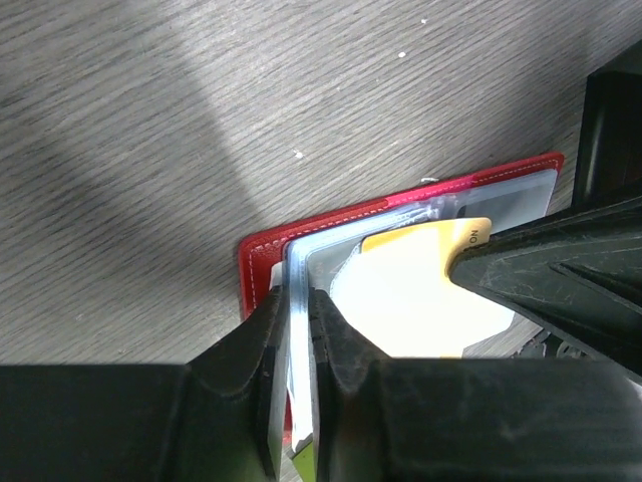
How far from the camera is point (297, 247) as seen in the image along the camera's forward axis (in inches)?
5.53

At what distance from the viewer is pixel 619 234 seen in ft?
0.46

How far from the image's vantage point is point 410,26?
132mm

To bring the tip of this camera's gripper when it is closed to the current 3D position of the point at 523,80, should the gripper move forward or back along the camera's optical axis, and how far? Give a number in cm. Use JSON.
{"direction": "forward", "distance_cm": 2.3}

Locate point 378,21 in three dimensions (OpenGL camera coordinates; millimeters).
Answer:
(17, 63, -126)

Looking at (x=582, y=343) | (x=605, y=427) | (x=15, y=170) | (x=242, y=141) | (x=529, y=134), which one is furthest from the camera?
(x=529, y=134)

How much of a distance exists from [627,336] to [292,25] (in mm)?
156

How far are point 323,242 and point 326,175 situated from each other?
0.073ft

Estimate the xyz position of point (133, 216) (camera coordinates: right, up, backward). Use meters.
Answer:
(-0.050, 0.007, -0.112)

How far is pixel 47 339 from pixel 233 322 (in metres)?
0.06

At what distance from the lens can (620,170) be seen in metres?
0.21

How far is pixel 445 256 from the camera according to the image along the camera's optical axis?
17.5 centimetres

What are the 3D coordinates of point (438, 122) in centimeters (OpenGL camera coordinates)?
(4.2, 4.3, -15.8)

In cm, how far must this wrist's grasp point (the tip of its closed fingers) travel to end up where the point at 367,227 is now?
3.5

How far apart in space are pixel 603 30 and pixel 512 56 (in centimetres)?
5.6

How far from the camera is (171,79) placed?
10.2 centimetres

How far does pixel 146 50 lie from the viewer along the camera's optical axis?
3.81 inches

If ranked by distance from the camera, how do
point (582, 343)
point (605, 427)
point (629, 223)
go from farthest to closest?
1. point (582, 343)
2. point (629, 223)
3. point (605, 427)

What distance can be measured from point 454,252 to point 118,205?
12.6 centimetres

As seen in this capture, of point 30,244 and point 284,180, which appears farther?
point 284,180

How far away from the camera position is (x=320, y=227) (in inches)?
5.77

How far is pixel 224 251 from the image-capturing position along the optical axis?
133 mm

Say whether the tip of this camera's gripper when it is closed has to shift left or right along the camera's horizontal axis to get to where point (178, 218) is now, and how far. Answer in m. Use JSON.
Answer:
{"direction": "left", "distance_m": 0.031}

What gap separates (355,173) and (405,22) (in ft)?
0.16

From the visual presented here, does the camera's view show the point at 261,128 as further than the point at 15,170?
Yes

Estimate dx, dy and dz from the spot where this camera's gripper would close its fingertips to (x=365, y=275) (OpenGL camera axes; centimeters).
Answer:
(2.5, 0.6, -1.0)
